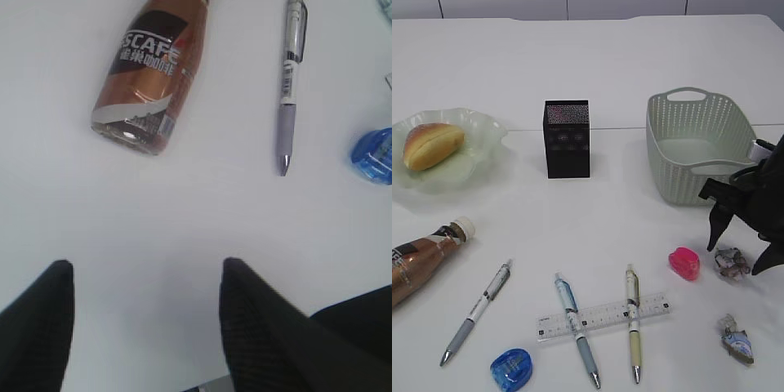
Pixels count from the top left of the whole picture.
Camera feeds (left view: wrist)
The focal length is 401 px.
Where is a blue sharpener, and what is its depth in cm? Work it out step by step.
Position in the image: (378, 155)
Edges: (375, 130), (375, 183)
Span in the image = 183 - 130 = 53 px
True span ≈ 4.1 cm
Distance = focal length * true span / span in the image = 401 * 4.1 / 53 = 31.0 cm
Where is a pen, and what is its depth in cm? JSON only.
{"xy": [290, 81], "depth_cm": 31.1}
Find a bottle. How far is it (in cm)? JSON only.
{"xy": [149, 72], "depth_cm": 25.9}
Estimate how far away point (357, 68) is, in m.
0.321
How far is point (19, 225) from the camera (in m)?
0.313
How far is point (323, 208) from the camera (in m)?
0.322
